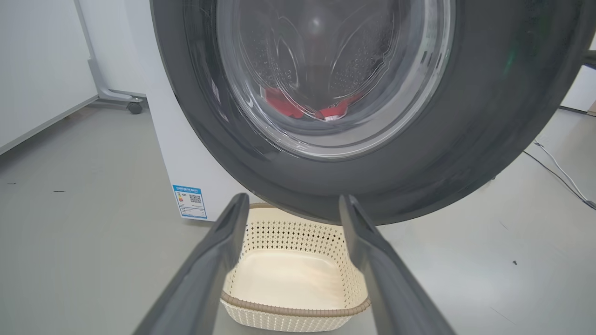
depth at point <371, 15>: 34.9cm
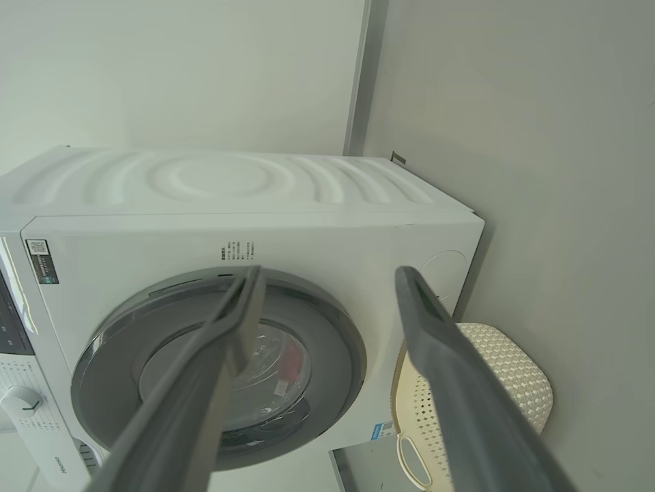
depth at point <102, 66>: 88.3cm
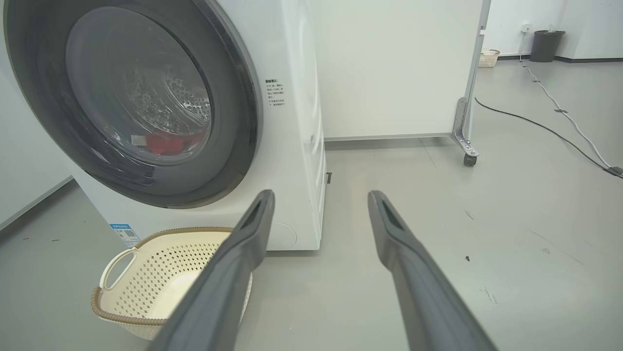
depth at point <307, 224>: 60.3cm
